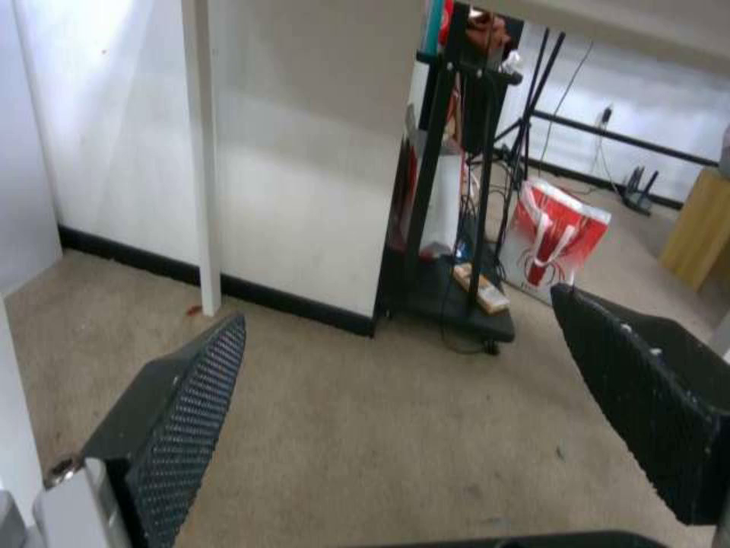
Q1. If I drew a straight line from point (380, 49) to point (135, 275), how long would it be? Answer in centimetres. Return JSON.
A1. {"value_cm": 78.6}

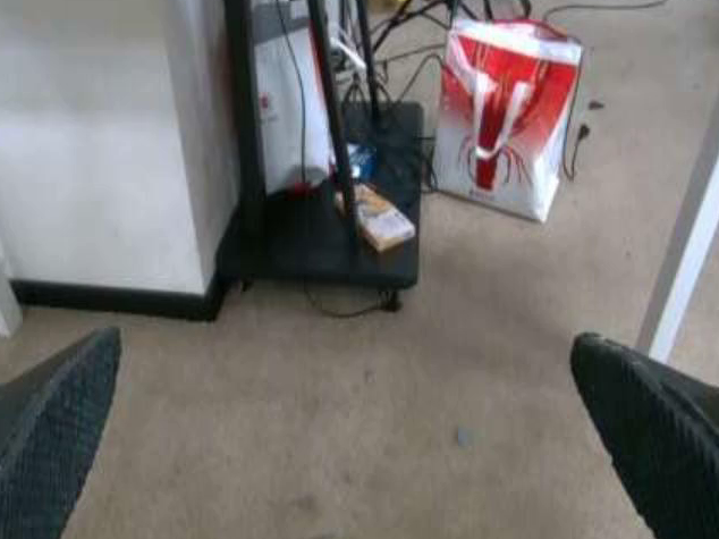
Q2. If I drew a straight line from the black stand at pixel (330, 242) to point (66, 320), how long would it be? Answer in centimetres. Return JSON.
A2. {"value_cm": 56.4}

